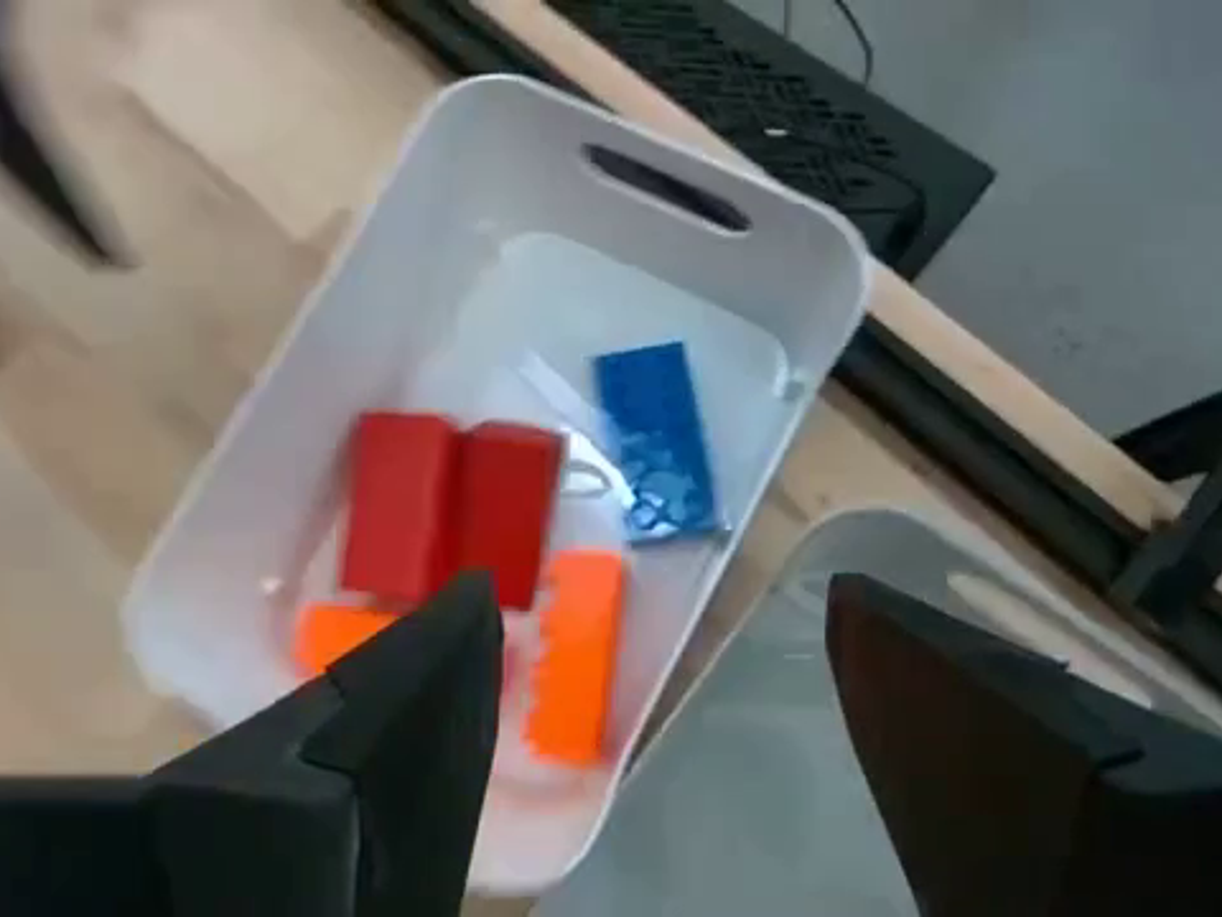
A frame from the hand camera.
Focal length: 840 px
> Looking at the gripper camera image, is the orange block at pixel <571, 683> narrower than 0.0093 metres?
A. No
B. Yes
A
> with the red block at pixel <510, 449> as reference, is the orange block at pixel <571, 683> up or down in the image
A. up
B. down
B
